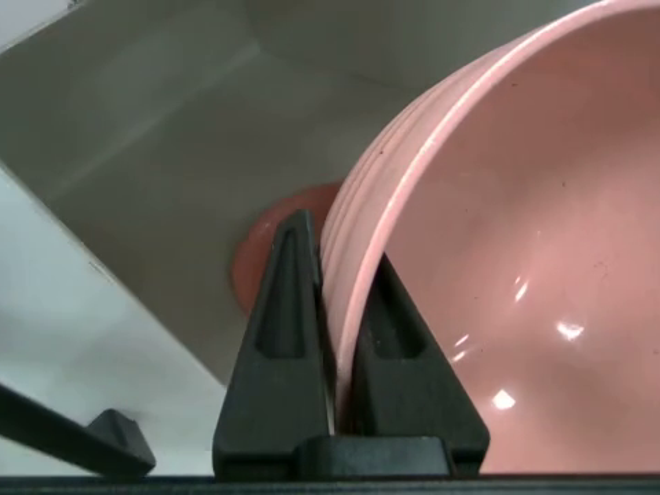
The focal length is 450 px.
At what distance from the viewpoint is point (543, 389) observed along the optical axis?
17.0cm

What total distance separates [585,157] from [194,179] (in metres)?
0.420

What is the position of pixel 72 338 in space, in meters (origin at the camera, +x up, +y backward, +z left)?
(-0.030, -0.139, 0.084)

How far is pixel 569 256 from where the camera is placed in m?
0.169

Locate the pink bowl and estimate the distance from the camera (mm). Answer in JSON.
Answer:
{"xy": [541, 234], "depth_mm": 168}

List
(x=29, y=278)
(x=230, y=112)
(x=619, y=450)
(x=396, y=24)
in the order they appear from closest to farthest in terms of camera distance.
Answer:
(x=29, y=278), (x=619, y=450), (x=396, y=24), (x=230, y=112)

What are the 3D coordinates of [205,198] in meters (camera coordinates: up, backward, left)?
(0.053, -0.486, 0.137)

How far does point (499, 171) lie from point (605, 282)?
0.058 m

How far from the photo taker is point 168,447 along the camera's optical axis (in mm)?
195

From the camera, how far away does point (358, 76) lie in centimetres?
55.4

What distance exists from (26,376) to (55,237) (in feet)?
0.156

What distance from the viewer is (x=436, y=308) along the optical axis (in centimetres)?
16.5

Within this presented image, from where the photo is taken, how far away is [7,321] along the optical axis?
0.399ft

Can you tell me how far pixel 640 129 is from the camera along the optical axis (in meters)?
0.143

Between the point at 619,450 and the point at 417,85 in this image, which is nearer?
the point at 619,450

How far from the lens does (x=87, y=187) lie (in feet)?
1.537

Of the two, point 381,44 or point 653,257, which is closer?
point 653,257
